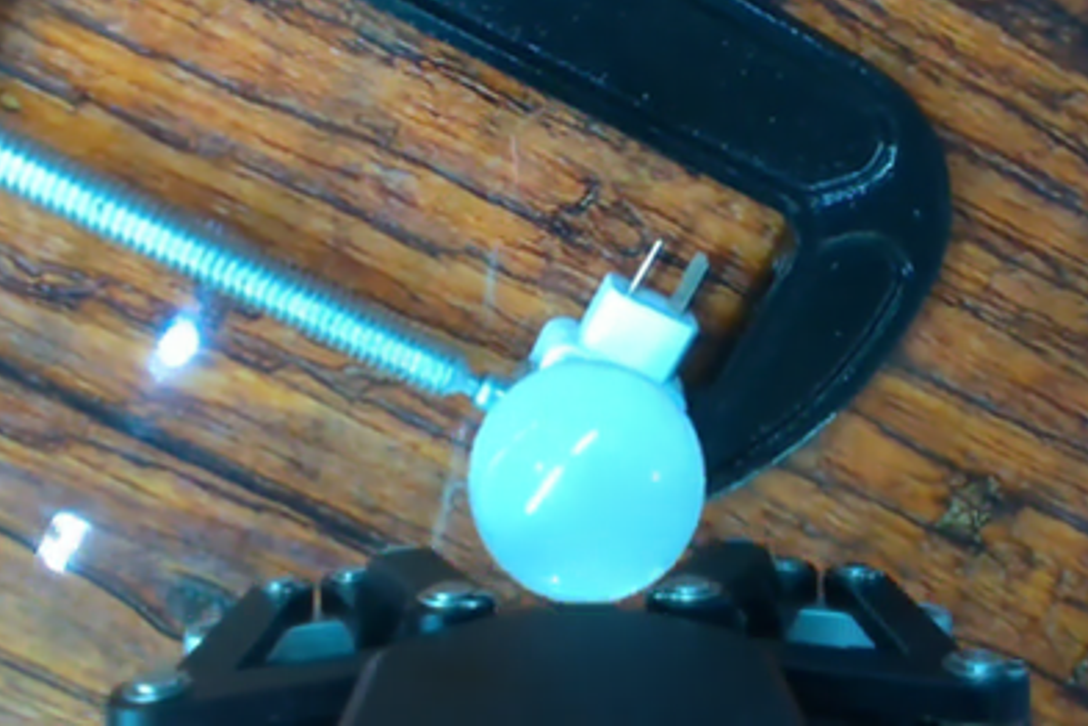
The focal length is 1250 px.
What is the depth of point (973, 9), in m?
0.32
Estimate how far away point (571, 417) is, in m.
0.25
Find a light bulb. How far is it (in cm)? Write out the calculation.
Position in the image: (582, 453)
Opposite edges: (469, 482), (704, 482)
Size in pixels = 704 - 469 = 235 px
Actual size ~ 4.8 cm
Depth = focal length * actual size / size in pixels = 1250 * 4.8 / 235 = 25.5 cm
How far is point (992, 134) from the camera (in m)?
0.34
